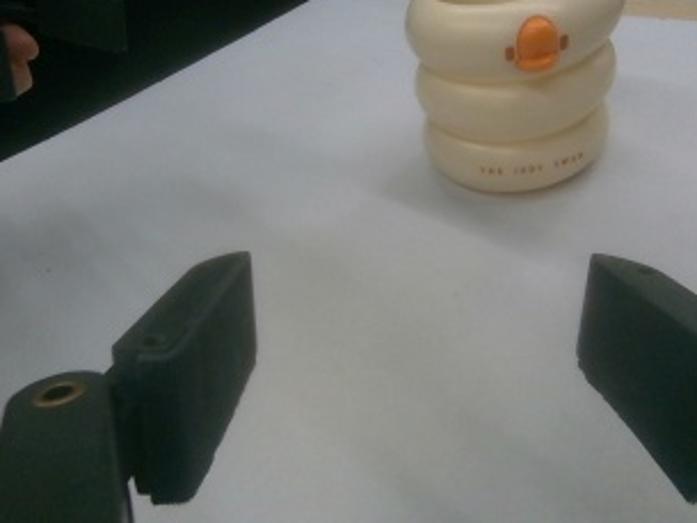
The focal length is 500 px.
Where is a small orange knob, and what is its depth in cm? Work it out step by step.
Location: (535, 42)
Edge pixels: (540, 17), (540, 71)
Apparent size = 71 − 17 = 54 px
Real size ≈ 2.2 cm
Depth = focal length × real size / apparent size = 500 × 2.2 / 54 = 20.4 cm
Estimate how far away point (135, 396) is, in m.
0.067
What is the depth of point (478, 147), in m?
0.259
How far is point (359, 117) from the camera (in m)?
0.373
